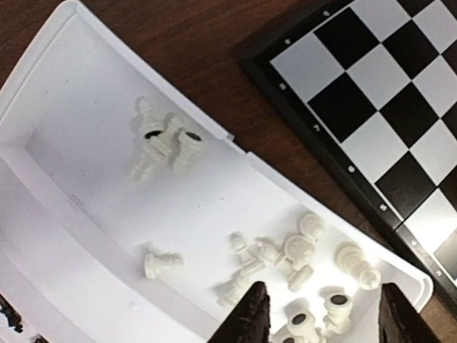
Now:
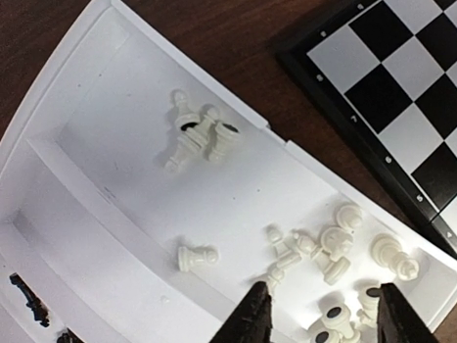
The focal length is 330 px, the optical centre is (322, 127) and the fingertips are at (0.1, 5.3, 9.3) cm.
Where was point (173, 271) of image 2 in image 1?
[140, 278]
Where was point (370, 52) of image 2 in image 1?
[335, 60]
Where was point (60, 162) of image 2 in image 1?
[27, 169]
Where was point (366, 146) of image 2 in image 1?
[329, 155]
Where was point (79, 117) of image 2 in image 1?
[47, 123]
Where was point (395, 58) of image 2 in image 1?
[360, 66]
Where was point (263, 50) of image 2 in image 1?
[227, 57]
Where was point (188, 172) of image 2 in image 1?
[152, 180]
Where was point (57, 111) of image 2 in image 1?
[25, 117]
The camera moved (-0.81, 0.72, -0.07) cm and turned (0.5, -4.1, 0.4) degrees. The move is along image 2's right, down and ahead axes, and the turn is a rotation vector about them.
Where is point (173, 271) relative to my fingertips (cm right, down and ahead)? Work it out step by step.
Match in image 1: (140, 278)
Lens distortion: too large to triangulate
Depth by eye ≈ 16.8 cm
Right of the camera ≈ -8.7 cm
Down from the camera ≈ 8.4 cm
Offset = (right, down, depth) − fingertips = (-8.7, 8.4, 16.8) − (0.1, 5.3, 9.3) = (-8.8, 3.1, 7.5) cm
If I closed now, would that point be between the fingertips? no
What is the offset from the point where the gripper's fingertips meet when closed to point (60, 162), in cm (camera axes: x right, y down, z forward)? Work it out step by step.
Match in image 1: (27, 169)
Lens distortion: too large to triangulate
Depth by eye ≈ 16.5 cm
Right of the camera ≈ -16.8 cm
Down from the camera ≈ 2.2 cm
Offset = (right, down, depth) − fingertips = (-16.8, 2.2, 16.5) − (0.1, 5.3, 9.3) = (-16.9, -3.1, 7.2) cm
If I closed now, would that point be between the fingertips? no
